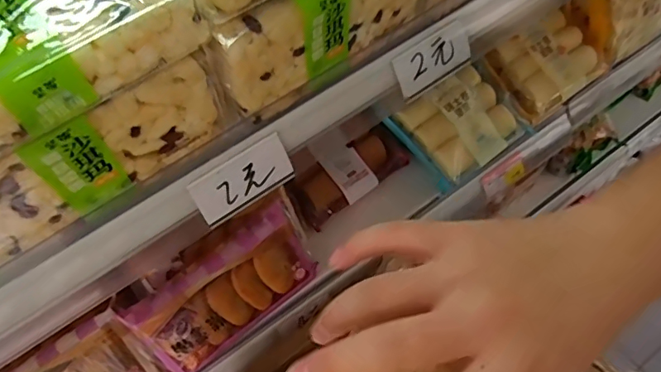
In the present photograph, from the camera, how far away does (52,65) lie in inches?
8.62

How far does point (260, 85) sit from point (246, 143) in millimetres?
44

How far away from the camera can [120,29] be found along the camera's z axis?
23.0cm

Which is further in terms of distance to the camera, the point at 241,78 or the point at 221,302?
the point at 221,302

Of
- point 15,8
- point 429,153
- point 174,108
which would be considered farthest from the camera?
point 429,153

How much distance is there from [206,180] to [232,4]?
0.114 m

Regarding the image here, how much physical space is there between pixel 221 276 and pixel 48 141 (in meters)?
0.303

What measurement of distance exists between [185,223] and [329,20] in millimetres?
159

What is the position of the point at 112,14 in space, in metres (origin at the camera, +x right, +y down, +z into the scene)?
(-0.100, -0.079, 0.234)

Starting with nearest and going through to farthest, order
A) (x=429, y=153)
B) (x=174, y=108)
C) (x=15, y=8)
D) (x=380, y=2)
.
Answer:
(x=15, y=8)
(x=174, y=108)
(x=380, y=2)
(x=429, y=153)

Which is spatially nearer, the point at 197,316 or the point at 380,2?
the point at 380,2

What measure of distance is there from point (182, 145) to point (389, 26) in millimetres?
159

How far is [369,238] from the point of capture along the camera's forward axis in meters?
0.269

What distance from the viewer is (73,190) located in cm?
27.4

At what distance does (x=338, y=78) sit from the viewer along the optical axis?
14.12 inches

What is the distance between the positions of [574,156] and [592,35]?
0.401m

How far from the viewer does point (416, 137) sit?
2.091 feet

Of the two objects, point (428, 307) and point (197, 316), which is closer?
point (428, 307)

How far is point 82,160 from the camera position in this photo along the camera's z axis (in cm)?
26.5

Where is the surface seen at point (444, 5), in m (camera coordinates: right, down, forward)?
(0.084, -0.133, 0.379)

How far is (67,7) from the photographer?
242mm

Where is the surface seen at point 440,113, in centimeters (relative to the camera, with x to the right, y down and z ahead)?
(13.5, -8.9, 63.3)

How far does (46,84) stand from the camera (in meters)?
0.221
